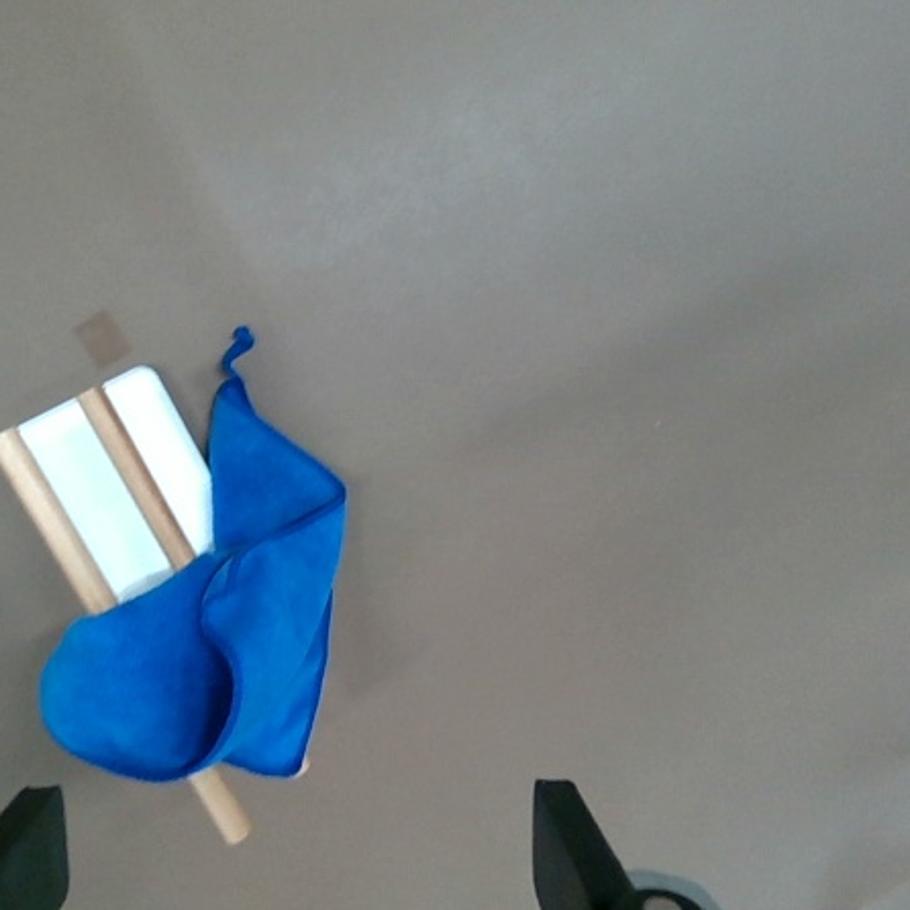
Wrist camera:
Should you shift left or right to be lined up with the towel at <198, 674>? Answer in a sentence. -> With the gripper as reference, the towel at <198, 674> sits to the left.
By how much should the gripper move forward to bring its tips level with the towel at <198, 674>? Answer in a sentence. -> In the pointing direction, the distance still to close between the jaws and the towel at <198, 674> is 22.7cm.
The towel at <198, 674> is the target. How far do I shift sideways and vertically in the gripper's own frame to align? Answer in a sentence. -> The in-plane displacement from the gripper axis to the towel at <198, 674> amounts to 6.7cm left and 4.6cm down.
